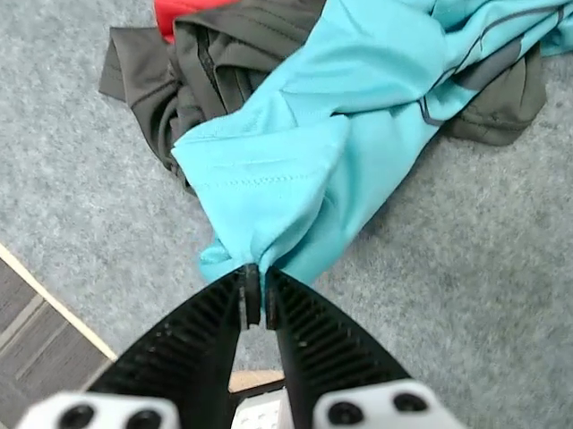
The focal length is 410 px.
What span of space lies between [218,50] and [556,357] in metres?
0.27

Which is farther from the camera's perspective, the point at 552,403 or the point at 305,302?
the point at 552,403

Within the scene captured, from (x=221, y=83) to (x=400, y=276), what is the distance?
0.521 ft

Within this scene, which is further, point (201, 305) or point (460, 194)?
point (460, 194)

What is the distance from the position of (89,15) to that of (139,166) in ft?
0.33

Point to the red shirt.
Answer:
(183,12)

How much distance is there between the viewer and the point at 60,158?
0.892 ft

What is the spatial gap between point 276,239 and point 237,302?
29 mm

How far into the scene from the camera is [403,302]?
25.8cm

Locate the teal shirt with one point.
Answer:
(295, 170)

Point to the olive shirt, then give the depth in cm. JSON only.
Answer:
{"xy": [206, 71], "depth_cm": 21.0}

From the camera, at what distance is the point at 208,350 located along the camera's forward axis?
94 millimetres

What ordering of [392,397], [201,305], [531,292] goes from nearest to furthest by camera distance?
[392,397], [201,305], [531,292]

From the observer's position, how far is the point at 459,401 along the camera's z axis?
0.847ft

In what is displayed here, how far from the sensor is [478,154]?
9.86 inches

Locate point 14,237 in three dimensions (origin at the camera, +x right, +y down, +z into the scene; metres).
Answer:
(-0.178, 0.019, 0.278)

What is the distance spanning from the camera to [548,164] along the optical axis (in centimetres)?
24.8

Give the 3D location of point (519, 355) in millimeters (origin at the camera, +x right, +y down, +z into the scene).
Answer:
(151, 91, 254)

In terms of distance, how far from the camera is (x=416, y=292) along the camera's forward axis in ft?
0.84

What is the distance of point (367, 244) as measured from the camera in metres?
0.26
